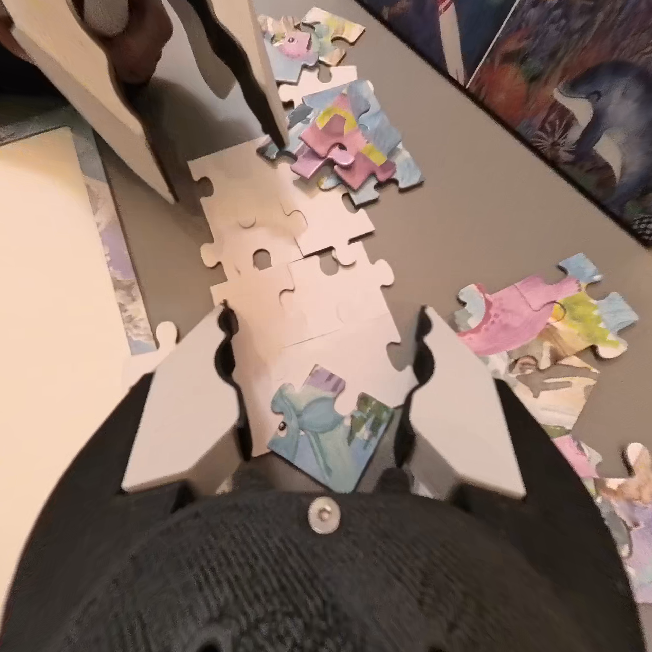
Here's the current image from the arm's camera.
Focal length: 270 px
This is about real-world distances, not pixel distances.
Quick check: how far is pixel (370, 50) from pixel (605, 377)? Answer in a sentence.
It comes to 26.1 cm.
How distant is pixel (584, 450) from pixel (440, 179)? Tell me briefly.
About 16.6 cm.
Would you say pixel (584, 450) is behind pixel (521, 627), depth-wise, from the camera's view? (Y/N)
Y
what depth is pixel (370, 50) at
Tell me briefly.
Approximately 20.1 cm.
Depth estimate for pixel (440, 179), please. Answer in a sentence.
The camera is 17.3 cm from pixel (440, 179).
Let me know the depth of pixel (401, 396). Tell me briefly.
Roughly 14.0 cm.
Quick one: depth of pixel (128, 72)? Tell me briefly.
Roughly 16.4 cm from the viewpoint.
Where along the depth axis is pixel (605, 377), counting from the camera? Answer in a sentence.
The camera is 14.0 cm from pixel (605, 377).
